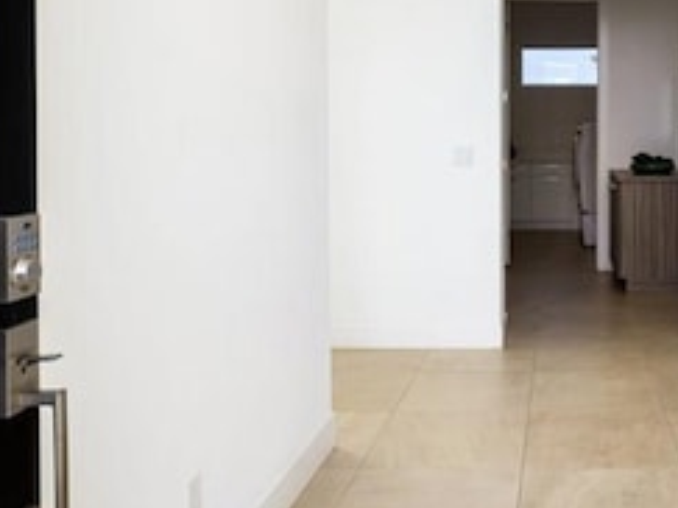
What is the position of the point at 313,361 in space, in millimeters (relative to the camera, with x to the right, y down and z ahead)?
(-71, 374, 3627)

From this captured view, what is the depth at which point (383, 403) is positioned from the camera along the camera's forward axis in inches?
179

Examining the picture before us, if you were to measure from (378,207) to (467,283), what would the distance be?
2.19 feet

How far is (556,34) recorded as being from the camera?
11875 millimetres

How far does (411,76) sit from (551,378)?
6.13ft

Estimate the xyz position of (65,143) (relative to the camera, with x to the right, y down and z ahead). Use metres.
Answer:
(-0.48, -0.21, 1.87)

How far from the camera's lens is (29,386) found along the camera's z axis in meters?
1.34

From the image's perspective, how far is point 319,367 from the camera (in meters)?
3.71

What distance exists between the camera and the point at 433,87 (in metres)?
5.42

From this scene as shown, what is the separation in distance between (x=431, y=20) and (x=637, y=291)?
2.93 metres

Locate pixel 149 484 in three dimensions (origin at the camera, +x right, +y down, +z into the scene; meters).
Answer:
(-0.38, 0.48, 2.29)

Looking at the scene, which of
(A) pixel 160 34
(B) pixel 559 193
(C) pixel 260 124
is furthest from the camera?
(B) pixel 559 193

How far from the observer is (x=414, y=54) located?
541cm

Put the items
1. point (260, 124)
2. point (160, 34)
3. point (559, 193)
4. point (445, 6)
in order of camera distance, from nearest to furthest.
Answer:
point (160, 34), point (260, 124), point (445, 6), point (559, 193)

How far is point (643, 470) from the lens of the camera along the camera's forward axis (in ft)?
11.3

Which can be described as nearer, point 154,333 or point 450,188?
point 154,333

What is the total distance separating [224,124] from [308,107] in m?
0.84

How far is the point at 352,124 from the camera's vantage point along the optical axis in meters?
5.55

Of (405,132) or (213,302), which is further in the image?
(405,132)

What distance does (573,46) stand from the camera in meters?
11.8

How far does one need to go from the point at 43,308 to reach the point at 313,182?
183 cm

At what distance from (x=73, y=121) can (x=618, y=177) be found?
6.06 meters

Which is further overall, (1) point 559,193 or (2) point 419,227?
(1) point 559,193
